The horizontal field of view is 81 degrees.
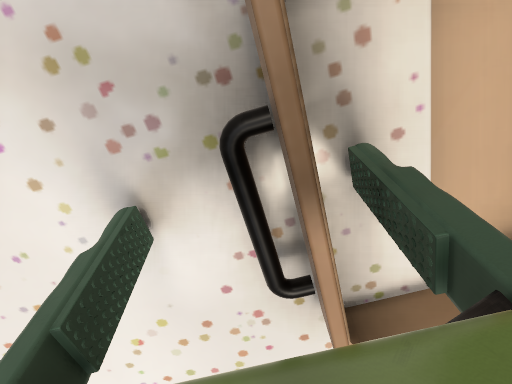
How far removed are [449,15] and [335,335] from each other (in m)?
0.162

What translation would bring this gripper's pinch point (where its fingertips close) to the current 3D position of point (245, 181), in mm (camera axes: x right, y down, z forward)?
(1, -6, -25)

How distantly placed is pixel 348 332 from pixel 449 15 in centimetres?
16.8

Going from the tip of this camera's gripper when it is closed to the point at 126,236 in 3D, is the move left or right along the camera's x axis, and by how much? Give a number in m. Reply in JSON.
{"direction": "left", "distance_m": 0.051}

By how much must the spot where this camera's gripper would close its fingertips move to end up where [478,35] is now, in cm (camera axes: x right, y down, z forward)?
(11.2, -7.7, -0.3)

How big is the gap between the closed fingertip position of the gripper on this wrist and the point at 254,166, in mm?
16

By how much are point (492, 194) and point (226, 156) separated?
0.570 feet

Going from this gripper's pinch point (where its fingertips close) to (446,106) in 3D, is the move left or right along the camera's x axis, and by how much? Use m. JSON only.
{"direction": "right", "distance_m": 0.107}

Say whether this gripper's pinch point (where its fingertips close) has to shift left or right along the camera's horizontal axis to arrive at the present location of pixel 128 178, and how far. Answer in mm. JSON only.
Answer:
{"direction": "left", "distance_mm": 58}

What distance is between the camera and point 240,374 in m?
0.045

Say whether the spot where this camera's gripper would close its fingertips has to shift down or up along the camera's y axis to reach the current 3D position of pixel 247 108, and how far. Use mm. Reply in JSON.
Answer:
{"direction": "up", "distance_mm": 40}

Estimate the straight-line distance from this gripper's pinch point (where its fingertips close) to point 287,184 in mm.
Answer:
24

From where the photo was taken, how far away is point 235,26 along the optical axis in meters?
0.119

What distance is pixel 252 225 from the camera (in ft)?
0.428

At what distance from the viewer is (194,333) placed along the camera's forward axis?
202 millimetres

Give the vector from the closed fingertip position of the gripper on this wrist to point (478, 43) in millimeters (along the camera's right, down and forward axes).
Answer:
(114, -74, -2)

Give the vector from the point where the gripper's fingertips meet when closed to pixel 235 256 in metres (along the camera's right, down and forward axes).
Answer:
(-0.006, 0.035, 0.027)

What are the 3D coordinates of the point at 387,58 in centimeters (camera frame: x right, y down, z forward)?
(5.7, -5.7, 12.8)

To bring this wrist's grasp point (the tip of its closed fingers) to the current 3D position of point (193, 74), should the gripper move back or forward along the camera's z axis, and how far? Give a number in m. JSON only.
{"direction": "back", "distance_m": 0.019}

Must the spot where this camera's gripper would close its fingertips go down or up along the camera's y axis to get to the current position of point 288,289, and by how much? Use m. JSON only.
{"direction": "down", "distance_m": 0.047}
